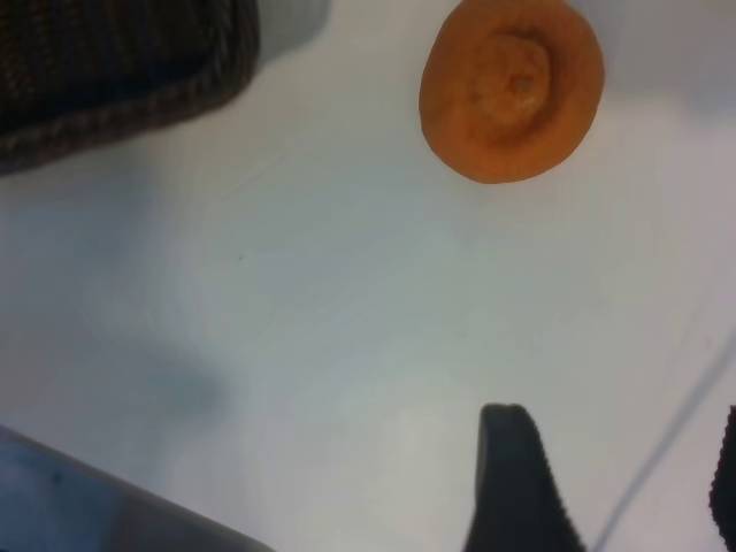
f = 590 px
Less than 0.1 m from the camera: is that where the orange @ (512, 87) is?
no
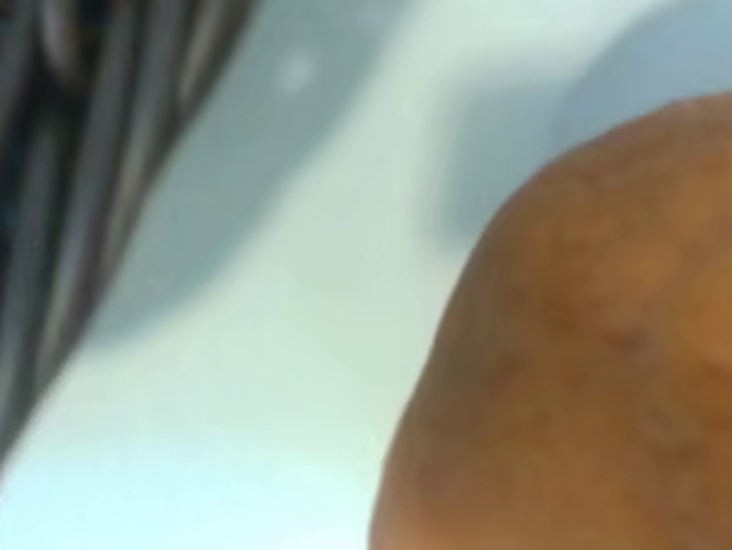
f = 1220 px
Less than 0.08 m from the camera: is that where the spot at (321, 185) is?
no
